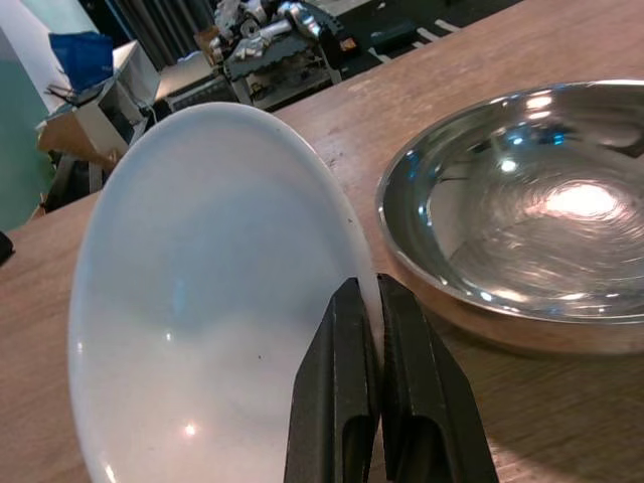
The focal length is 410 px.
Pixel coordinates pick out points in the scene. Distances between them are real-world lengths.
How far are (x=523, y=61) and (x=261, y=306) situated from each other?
16.40 inches

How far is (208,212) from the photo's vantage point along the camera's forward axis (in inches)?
5.88

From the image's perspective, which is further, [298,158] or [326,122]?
[326,122]

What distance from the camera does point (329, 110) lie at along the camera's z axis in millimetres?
522

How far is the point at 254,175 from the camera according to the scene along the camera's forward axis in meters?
0.131

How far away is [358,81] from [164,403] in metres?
0.495

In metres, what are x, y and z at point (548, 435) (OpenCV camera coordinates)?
(0.093, 0.083, 0.167)

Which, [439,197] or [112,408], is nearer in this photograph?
[112,408]

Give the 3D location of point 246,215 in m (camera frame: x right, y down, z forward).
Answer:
(-0.027, -0.007, 0.141)

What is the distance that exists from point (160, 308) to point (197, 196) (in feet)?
0.160

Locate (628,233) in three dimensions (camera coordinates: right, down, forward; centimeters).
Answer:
(15.0, -0.1, 20.0)

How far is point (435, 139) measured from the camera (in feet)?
0.855

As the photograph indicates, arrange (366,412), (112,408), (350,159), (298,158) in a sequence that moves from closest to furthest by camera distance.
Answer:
(366,412)
(298,158)
(112,408)
(350,159)

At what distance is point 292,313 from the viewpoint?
133mm

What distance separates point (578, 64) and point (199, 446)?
43.4cm

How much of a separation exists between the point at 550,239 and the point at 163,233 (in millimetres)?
190

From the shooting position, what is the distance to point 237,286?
5.88 inches

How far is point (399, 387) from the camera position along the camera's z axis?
0.225 feet

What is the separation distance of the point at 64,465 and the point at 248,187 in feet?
0.760

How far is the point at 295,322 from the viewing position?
13.3cm

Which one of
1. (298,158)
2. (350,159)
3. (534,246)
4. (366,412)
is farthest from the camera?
(350,159)

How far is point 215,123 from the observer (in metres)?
0.123

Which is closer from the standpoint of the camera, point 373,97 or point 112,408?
point 112,408
